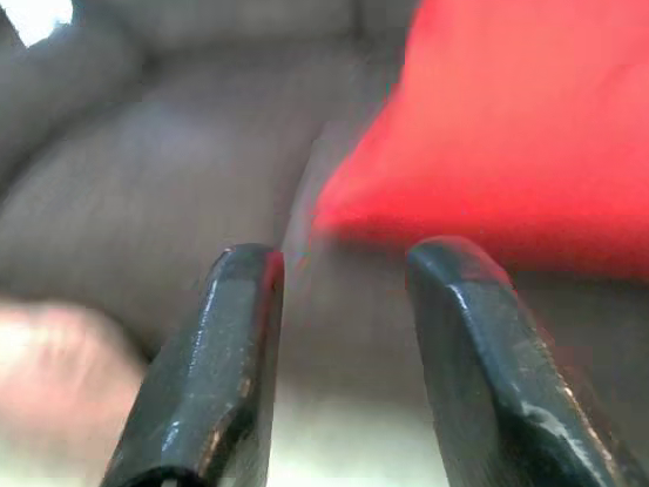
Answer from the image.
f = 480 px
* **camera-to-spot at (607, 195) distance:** 339 millimetres.
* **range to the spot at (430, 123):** 424 millimetres.
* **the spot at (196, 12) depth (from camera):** 875 millimetres.
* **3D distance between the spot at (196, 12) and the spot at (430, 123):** 649 millimetres.
